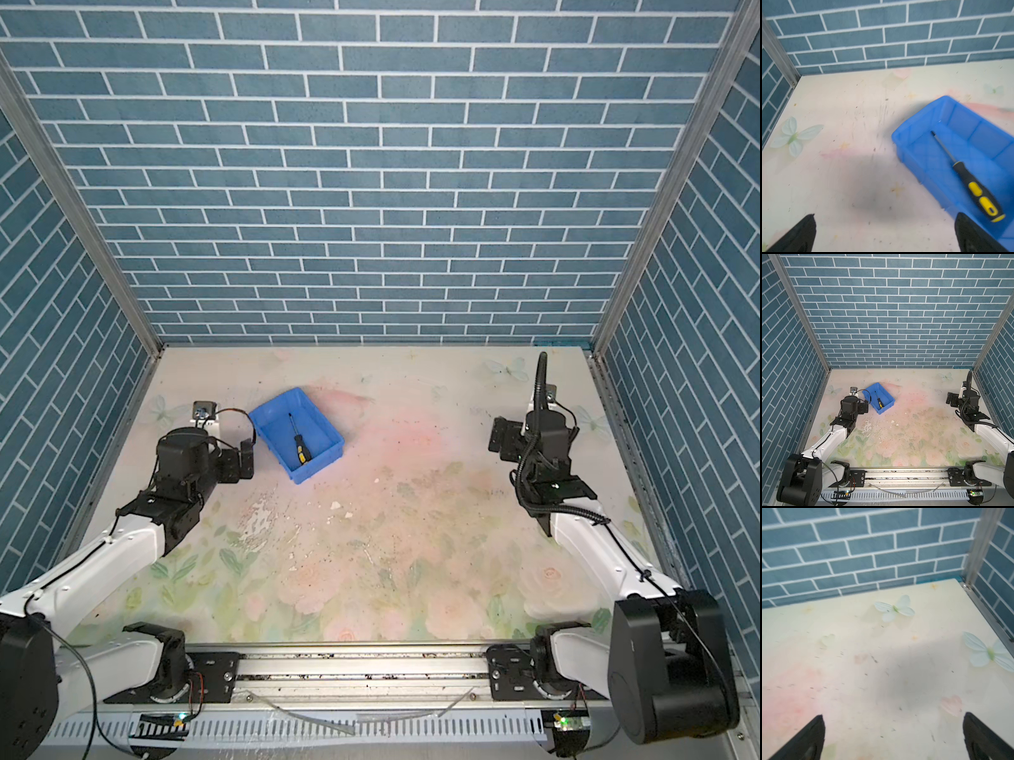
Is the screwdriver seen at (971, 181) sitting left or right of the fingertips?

Right.

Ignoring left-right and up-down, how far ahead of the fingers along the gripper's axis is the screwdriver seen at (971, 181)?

3.9 inches.

